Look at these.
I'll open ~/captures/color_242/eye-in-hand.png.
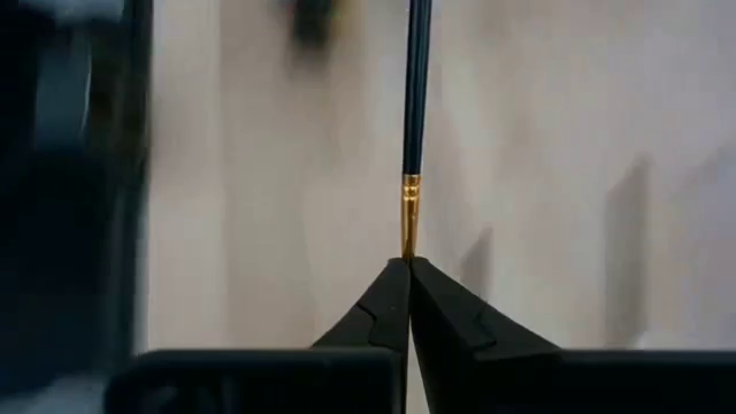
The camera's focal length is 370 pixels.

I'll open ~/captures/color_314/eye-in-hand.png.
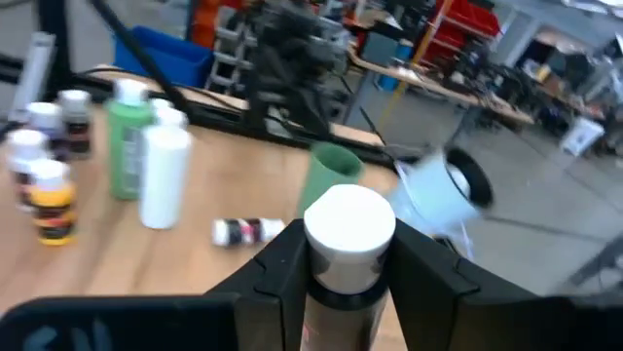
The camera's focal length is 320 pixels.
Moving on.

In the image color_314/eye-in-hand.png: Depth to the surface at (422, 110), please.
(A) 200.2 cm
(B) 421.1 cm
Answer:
B
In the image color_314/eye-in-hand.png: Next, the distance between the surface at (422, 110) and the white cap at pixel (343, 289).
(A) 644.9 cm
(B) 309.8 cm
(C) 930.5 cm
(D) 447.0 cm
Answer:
D
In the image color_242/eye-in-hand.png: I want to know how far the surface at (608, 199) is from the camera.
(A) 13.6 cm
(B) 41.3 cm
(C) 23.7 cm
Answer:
C
